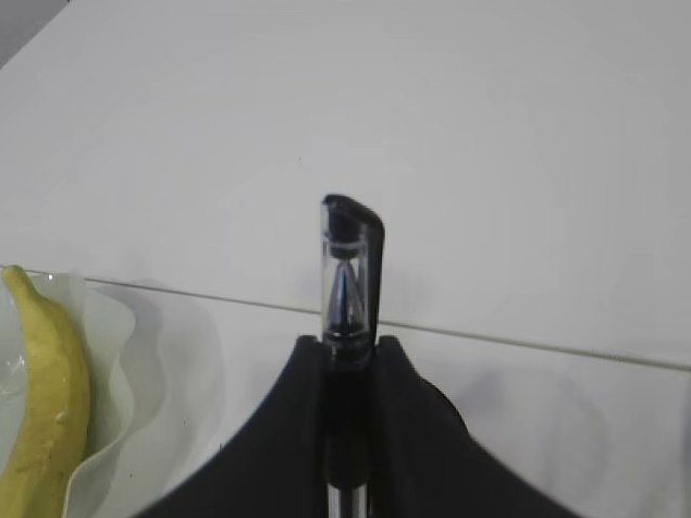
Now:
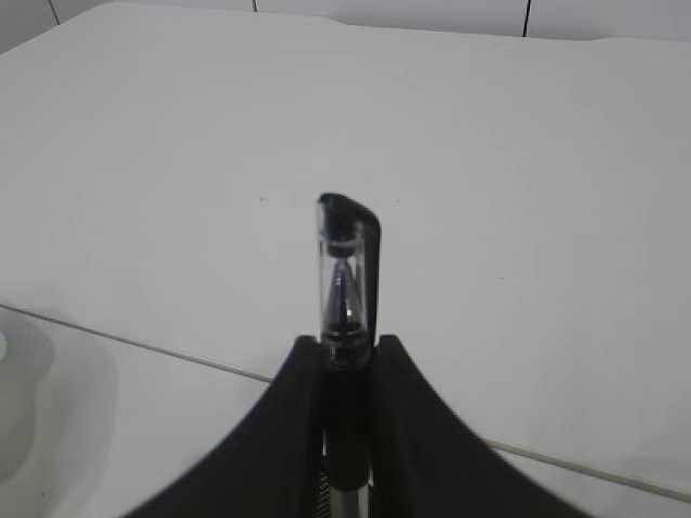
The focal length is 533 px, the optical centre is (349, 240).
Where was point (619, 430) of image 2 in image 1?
[621, 320]
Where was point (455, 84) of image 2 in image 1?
[459, 15]
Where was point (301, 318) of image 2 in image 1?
hidden
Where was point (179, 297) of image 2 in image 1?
[250, 257]
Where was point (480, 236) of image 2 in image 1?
[496, 170]
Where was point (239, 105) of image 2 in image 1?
[260, 67]
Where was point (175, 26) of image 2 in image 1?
out of view
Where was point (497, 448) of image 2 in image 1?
[524, 346]
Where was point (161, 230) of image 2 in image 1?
[220, 200]
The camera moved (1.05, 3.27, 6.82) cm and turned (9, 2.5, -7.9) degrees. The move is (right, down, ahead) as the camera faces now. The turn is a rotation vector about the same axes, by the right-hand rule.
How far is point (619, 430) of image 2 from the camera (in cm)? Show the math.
Same point in image 1: (621, 320)
Lens distortion: small
Without the rotation = (621, 320) rotated by (-9, -2.5, 7.9) degrees = (583, 442)
Shift in x = 583 - 619 = -36 px
Pixels from centre = 583 - 349 = 234 px
Depth = (focal length * move right - pixels from centre * move ahead) / shift = (533 * 1.05 - 234 * 6.82) / (-36) = (559.65 - 1595.88) / (-36) = -1036.23 / (-36) = 28.8 cm
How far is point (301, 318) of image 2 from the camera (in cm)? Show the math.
Same point in image 1: hidden, so can't triangulate
Depth ~ 36.6 cm
